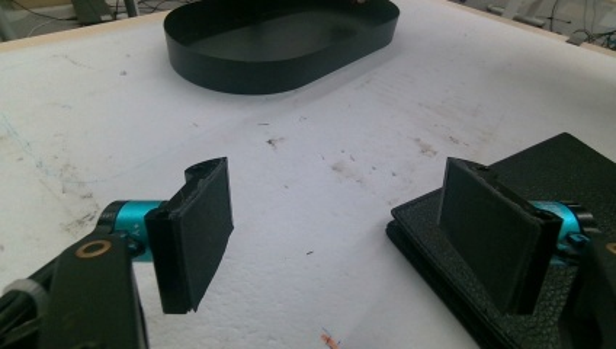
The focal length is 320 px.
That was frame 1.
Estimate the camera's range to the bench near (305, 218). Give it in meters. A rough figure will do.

0.18 m

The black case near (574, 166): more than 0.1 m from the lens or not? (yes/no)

Yes

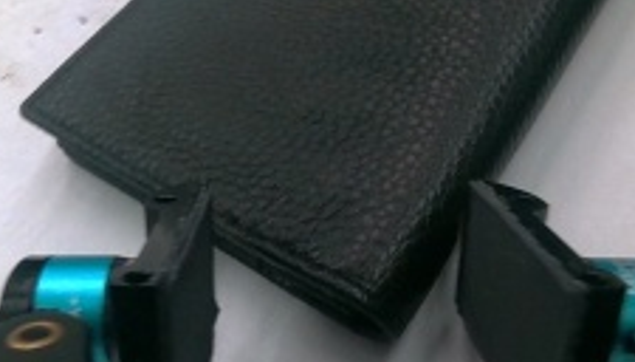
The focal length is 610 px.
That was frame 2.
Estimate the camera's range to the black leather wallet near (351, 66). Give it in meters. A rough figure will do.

0.13 m

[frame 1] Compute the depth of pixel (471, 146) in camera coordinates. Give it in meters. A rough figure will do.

0.25 m

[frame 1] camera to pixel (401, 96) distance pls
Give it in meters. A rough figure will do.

0.29 m

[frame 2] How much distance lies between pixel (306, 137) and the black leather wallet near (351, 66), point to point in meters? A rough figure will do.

0.02 m

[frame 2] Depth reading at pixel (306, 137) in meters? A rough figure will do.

0.12 m

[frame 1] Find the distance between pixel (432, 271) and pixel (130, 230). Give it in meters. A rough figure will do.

0.14 m

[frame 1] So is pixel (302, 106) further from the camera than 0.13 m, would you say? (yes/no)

Yes

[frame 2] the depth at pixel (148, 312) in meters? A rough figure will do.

0.07 m

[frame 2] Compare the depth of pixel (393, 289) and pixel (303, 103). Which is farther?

Pixel (303, 103)

